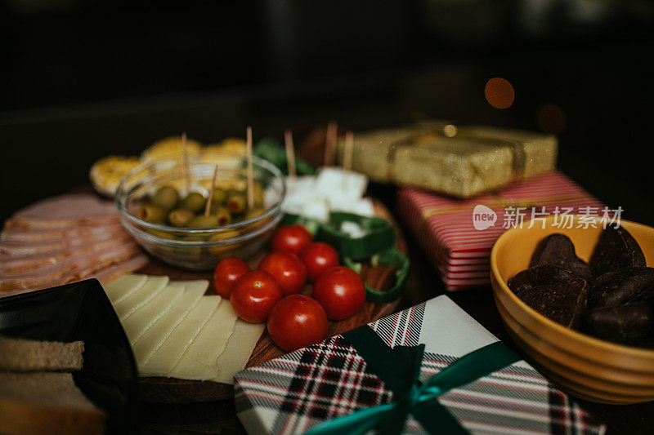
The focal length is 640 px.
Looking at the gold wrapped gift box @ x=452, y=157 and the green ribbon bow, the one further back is the gold wrapped gift box.
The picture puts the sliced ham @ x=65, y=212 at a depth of 52 cm.
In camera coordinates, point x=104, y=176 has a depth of 54 cm.
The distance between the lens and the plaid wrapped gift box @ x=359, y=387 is 32 cm.
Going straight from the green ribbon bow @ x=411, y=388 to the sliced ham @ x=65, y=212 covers 34 cm.
